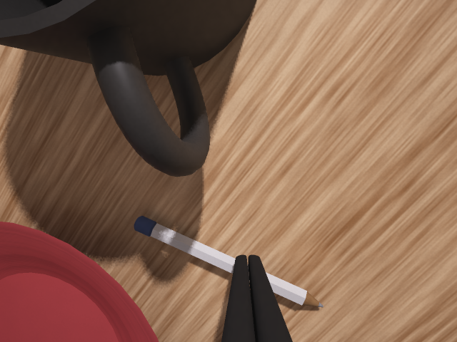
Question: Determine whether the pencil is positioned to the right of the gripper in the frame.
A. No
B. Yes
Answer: A. No

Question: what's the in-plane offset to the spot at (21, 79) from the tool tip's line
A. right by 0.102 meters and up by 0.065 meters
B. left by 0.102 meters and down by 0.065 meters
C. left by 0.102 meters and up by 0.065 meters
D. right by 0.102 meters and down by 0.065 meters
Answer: C. left by 0.102 meters and up by 0.065 meters

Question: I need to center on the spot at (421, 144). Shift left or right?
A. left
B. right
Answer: B. right

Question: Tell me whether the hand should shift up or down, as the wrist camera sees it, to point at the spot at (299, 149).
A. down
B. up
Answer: B. up

